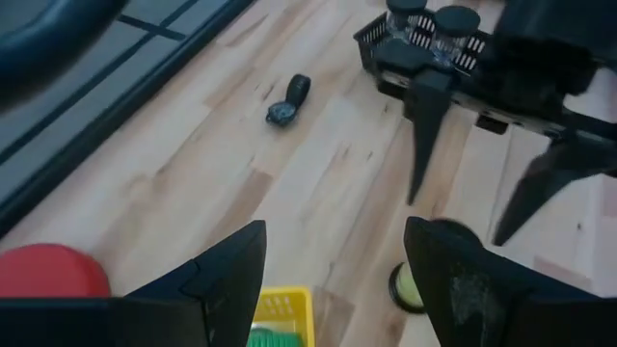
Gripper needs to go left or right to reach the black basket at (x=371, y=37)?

right

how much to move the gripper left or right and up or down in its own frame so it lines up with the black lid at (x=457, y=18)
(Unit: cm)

right by 14.2 cm / up by 10.0 cm

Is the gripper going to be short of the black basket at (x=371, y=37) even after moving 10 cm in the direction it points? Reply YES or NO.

YES

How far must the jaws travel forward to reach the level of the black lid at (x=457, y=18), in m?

about 0.263 m

